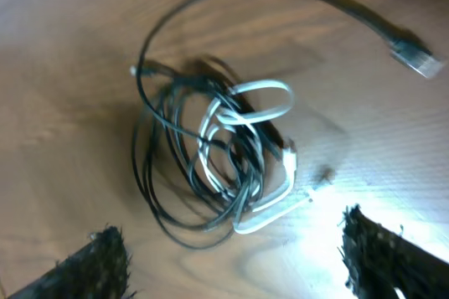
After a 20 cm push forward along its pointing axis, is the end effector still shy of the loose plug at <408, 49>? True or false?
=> False.
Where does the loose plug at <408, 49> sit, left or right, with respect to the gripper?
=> Right.
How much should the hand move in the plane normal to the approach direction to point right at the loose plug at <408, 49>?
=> 13.2 cm to the right, 5.4 cm up.
